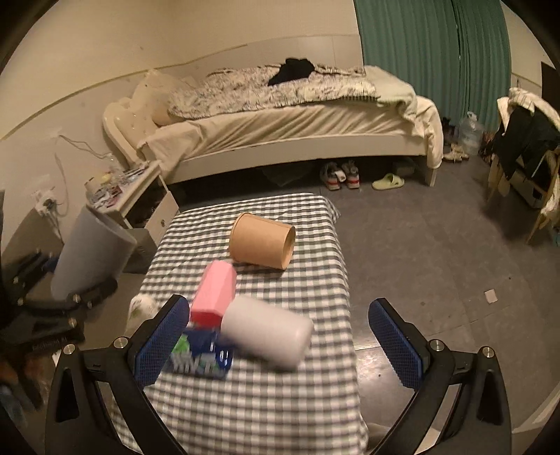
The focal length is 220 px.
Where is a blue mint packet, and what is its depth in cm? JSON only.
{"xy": [203, 360], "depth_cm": 21.3}
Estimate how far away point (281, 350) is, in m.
0.216
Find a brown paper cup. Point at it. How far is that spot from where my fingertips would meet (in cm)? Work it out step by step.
Where the fingertips would meet: pixel (281, 294), depth ≈ 12.9 cm
Brown paper cup: pixel (263, 245), depth ≈ 32.2 cm
Forward = object depth - fingertip depth = 32.2 - 12.9 = 19.3 cm
Right of the fingertips ≈ -2.6 cm
Down from the fingertips ≈ -2.1 cm
Distance = √(forward² + right² + down²) = √(19.3² + (-2.6)² + (-2.1)²) = 19.6 cm
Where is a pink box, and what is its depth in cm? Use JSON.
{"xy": [213, 294], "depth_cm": 28.0}
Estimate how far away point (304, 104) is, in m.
0.998
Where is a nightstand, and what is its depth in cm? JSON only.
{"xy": [139, 195], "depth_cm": 96.1}
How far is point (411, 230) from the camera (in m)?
1.003
